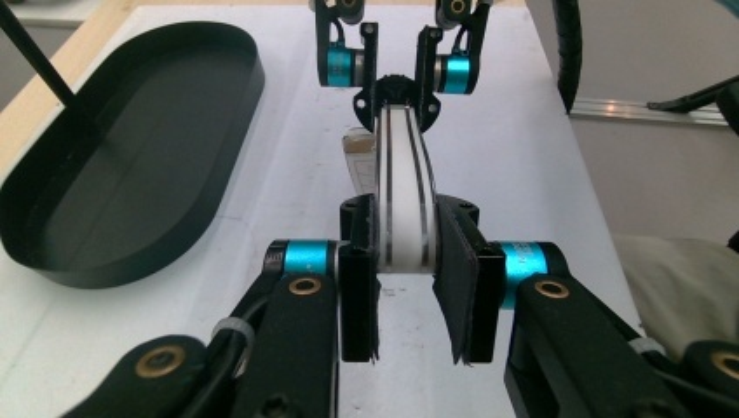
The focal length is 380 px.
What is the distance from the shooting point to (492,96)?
1.212 feet

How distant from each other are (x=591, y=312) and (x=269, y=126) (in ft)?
1.091

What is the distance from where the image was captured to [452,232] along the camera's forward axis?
0.080m

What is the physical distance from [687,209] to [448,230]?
1.308m

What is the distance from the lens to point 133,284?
26.7 centimetres

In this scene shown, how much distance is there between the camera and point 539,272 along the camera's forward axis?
0.073m

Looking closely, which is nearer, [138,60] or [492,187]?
[492,187]

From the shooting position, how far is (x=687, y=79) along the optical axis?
4.387ft

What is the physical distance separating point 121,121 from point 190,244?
173 millimetres

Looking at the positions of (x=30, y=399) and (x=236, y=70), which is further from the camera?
(x=236, y=70)

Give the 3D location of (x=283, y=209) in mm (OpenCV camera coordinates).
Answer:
(-68, 1, 299)

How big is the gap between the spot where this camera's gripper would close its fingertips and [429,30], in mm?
79

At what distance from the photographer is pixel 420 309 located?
251mm

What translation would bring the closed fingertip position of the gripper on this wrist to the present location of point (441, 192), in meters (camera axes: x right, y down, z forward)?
(0.048, -0.021, 0.192)

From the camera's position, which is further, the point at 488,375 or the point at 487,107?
the point at 487,107

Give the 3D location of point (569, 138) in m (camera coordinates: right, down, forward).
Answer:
(0.177, -0.063, 0.335)

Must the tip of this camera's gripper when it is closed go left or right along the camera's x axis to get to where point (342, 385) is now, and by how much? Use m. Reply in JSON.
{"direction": "left", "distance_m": 0.026}

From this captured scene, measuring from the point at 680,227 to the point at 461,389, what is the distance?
1.131 m

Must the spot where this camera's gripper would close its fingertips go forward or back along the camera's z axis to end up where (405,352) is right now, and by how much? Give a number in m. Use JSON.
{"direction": "forward", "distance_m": 0.123}

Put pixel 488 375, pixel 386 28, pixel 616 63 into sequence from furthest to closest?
1. pixel 616 63
2. pixel 386 28
3. pixel 488 375

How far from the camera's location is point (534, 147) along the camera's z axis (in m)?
0.330

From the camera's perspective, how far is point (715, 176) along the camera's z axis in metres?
1.112

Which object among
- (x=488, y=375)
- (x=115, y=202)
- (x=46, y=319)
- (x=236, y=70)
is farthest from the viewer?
(x=236, y=70)

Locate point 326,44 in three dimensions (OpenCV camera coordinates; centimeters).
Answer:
(-1.7, -6.4, 14.5)

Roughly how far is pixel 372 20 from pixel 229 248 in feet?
1.071

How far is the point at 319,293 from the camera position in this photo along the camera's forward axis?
68mm

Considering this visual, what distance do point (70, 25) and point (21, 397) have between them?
1.974 meters
